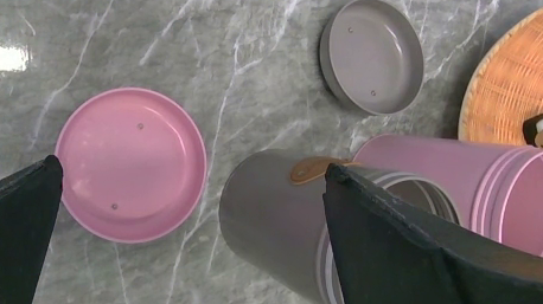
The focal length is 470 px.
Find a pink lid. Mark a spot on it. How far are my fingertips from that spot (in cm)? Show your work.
Where the fingertips would meet: pixel (191, 172), depth ≈ 14.9 cm
Pink lid: pixel (131, 166), depth ≈ 35.4 cm
Forward = object depth − fingertip depth = 35.4 − 14.9 = 20.5 cm
Right of the fingertips ≈ -5.4 cm
Down from the fingertips ≈ 1.9 cm
Distance = √(forward² + right² + down²) = √(20.5² + (-5.4)² + 1.9²) = 21.3 cm
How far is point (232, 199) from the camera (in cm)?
38.2
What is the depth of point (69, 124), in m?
0.327
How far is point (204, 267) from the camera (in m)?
0.396
